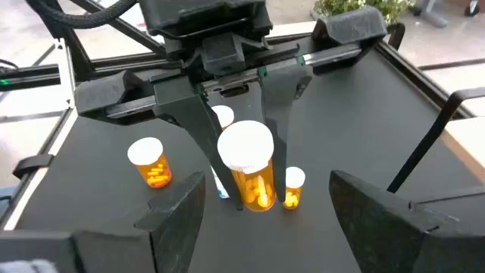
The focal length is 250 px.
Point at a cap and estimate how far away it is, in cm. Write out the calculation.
Position in the image: (295, 174)
Endpoints: (295, 167), (295, 188)
Apparent span = 188 - 167 = 21 px
True span ~ 2.6 cm
Depth = focal length * true span / apparent span = 250 * 2.6 / 21 = 31.0 cm
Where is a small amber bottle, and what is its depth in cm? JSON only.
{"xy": [245, 143], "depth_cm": 11.2}
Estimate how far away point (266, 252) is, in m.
0.292
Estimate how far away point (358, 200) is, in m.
0.083
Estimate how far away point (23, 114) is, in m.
1.987
